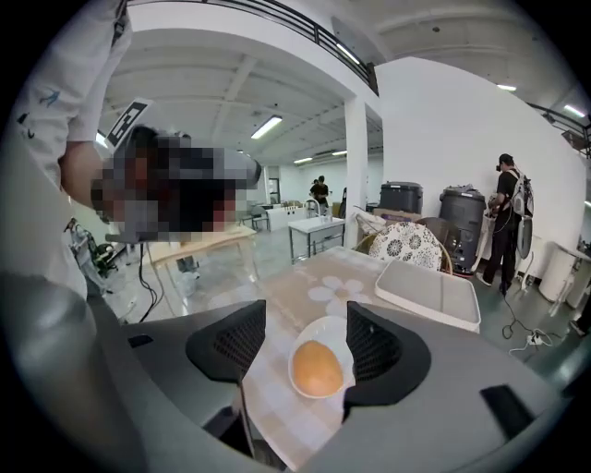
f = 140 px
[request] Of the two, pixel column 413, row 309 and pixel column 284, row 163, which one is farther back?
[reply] pixel column 284, row 163
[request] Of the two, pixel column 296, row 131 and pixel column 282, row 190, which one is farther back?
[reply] pixel column 282, row 190
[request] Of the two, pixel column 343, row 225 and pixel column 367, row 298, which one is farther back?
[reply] pixel column 343, row 225
